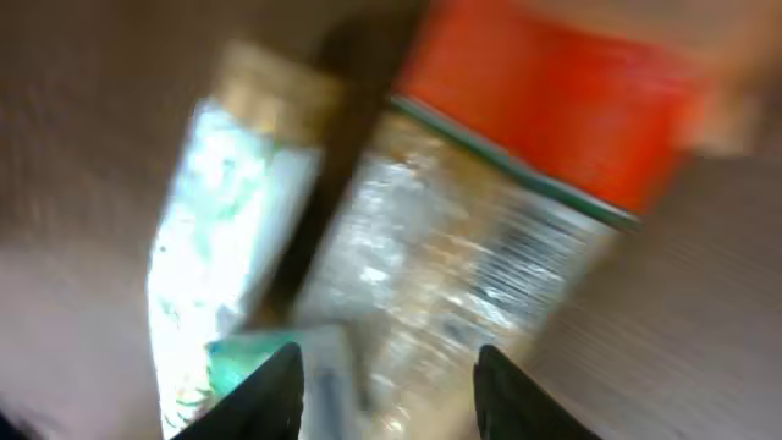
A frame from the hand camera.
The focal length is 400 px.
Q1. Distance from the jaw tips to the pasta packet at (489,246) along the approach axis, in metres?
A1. 0.041

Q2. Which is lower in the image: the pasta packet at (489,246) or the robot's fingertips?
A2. The robot's fingertips

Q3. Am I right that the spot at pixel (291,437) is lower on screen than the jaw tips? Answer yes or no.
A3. Yes

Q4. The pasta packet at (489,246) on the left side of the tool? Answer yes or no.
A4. No

